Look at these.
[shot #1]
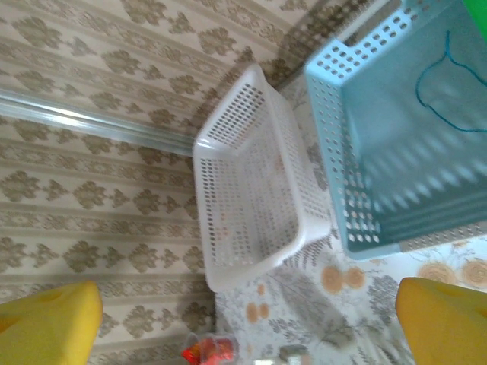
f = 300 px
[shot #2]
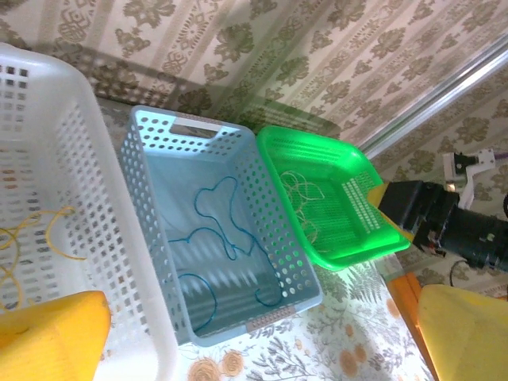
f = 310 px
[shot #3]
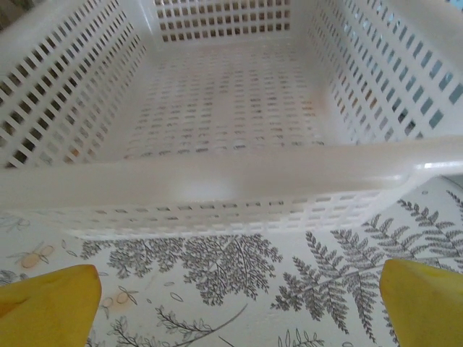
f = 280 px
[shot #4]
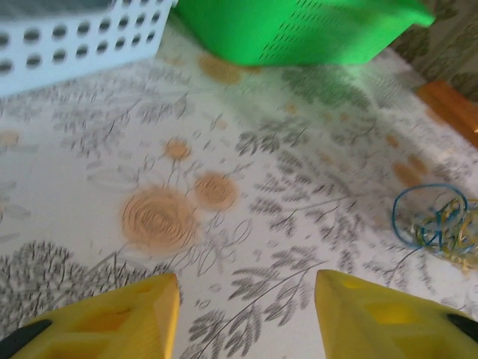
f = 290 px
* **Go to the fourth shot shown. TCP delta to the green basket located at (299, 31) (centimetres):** right by 5.1; up by 7.9; forward by 23.5
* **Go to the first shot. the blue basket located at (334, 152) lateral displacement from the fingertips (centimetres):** right by 12.0
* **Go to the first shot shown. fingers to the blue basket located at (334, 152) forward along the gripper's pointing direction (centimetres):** 30.6
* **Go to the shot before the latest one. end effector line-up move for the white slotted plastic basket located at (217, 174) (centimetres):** left by 0.7; up by 3.2
